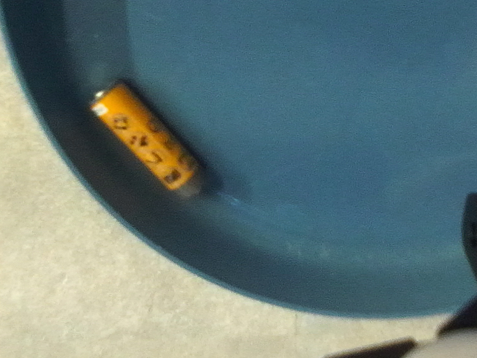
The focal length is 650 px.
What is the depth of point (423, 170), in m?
0.247
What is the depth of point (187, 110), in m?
0.236
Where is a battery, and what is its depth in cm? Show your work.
Pixel: (136, 125)
Edges: (103, 90), (197, 192)
Apparent size = sqrt((197 - 103)^2 + (192 - 90)^2) = 139 px
True size: about 4.9 cm
Distance from the camera = focal length * true size / apparent size = 650 * 4.9 / 139 = 22.9 cm
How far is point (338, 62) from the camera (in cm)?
22.9
